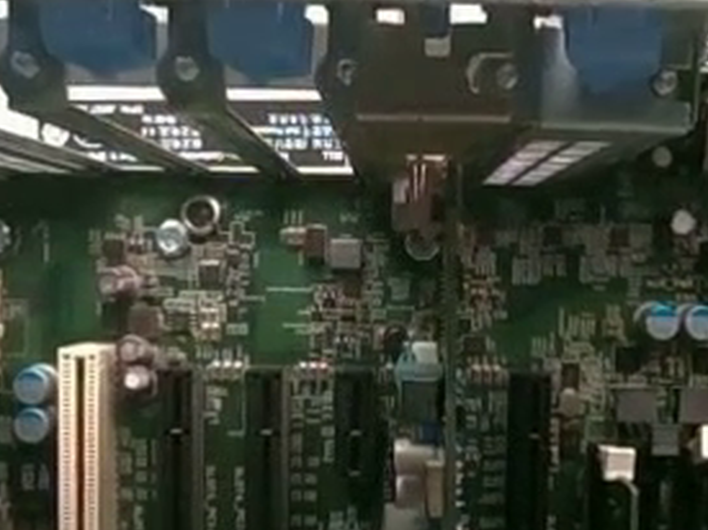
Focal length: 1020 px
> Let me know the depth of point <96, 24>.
about 11.9cm
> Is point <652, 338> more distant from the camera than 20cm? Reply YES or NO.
YES
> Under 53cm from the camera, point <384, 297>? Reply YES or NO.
YES
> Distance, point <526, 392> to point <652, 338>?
about 3.3cm
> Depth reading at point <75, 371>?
about 23.0cm
